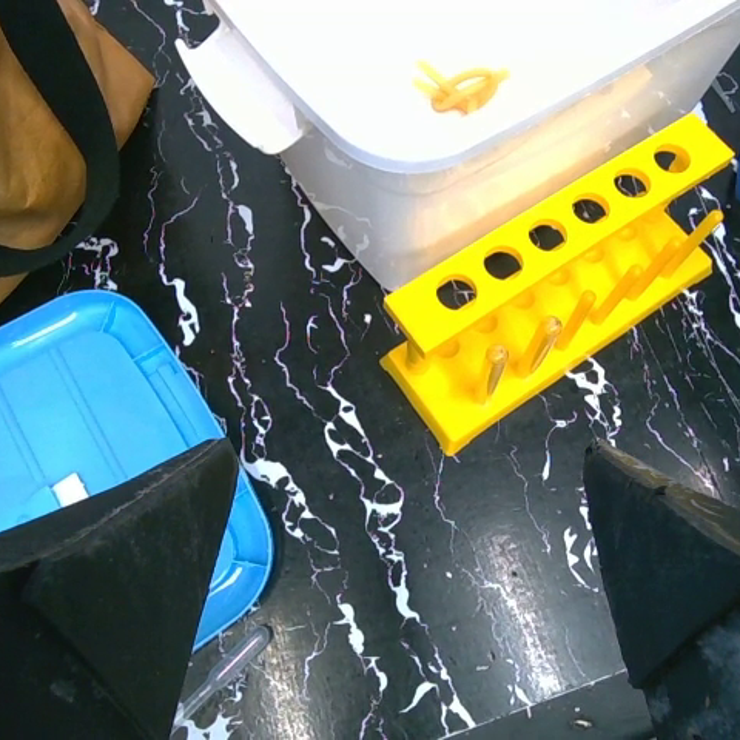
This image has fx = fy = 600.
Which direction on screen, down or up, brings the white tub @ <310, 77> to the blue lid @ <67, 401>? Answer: down
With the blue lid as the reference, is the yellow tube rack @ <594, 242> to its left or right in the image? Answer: right
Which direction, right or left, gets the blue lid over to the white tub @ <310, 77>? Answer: right
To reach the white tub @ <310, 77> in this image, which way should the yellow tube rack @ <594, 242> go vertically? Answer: up
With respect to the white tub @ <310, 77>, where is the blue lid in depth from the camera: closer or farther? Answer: farther
